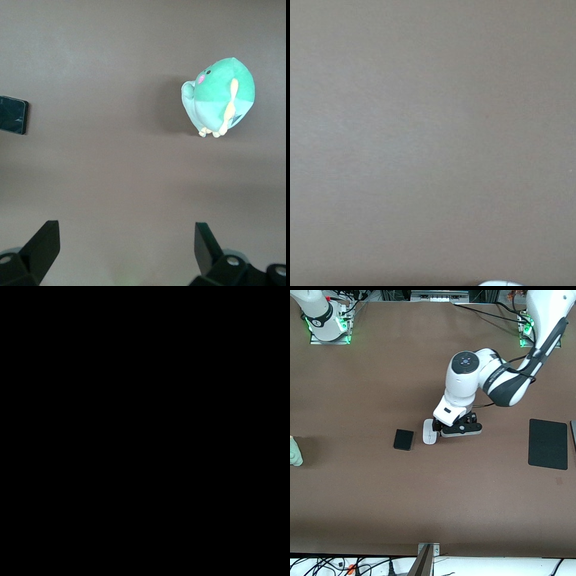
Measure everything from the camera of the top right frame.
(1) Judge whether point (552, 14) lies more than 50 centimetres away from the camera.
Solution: no
